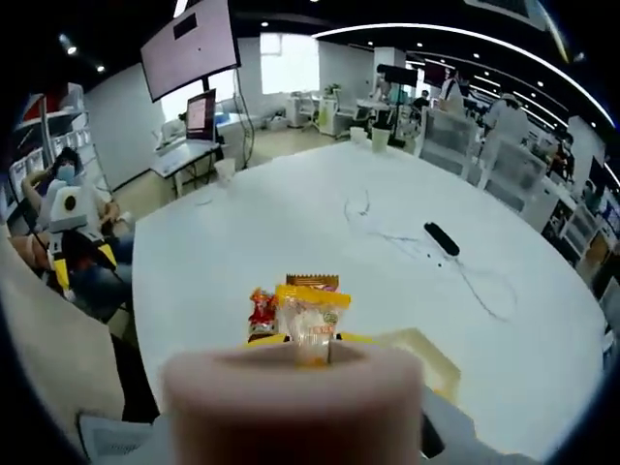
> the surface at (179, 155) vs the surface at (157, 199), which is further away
The surface at (157, 199)
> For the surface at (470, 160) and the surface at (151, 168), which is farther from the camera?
The surface at (470, 160)
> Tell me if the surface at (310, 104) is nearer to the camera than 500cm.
Yes
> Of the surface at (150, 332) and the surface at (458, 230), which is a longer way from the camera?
The surface at (458, 230)
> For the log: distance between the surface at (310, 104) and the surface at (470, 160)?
359cm
